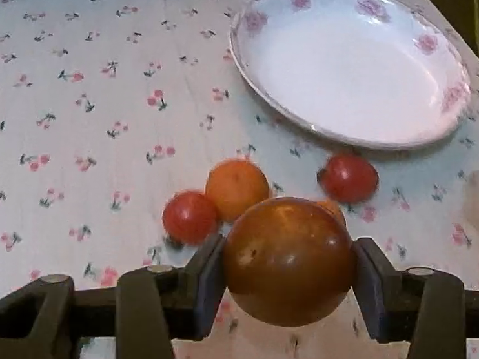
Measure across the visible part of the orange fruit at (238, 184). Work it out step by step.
Actual size ≈ 3.2 cm
Opposite edges: (211, 202), (260, 170)
Size in the image = √((260 - 211)² + (202 - 170)²) = 59 px
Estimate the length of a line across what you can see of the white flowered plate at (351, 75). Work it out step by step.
Actual size ≈ 17.6 cm
Opposite edges: (235, 16), (463, 113)
Size in the image = √((463 - 235)² + (113 - 16)²) = 248 px
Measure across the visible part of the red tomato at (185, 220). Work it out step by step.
Actual size ≈ 3.0 cm
Opposite edges: (167, 235), (212, 200)
Size in the image = √((212 - 167)² + (235 - 200)²) = 57 px
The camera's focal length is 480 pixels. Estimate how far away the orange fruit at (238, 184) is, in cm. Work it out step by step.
Depth = focal length · actual size / size in the image = 480 · 3.2 / 59 = 26.0 cm
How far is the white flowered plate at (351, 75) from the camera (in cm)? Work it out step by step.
Depth = focal length · actual size / size in the image = 480 · 17.6 / 248 = 34.1 cm
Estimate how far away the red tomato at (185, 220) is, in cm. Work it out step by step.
Depth = focal length · actual size / size in the image = 480 · 3.0 / 57 = 25.3 cm
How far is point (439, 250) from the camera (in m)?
0.278
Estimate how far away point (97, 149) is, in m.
0.278
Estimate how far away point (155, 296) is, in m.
0.089
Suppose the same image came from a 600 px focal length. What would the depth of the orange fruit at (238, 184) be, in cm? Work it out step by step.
Depth = focal length · actual size / size in the image = 600 · 3.2 / 59 = 32.5 cm
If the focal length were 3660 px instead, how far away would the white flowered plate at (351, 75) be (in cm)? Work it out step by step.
Depth = focal length · actual size / size in the image = 3660 · 17.6 / 248 = 259.7 cm
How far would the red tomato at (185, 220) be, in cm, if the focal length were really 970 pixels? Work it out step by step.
Depth = focal length · actual size / size in the image = 970 · 3.0 / 57 = 51.1 cm
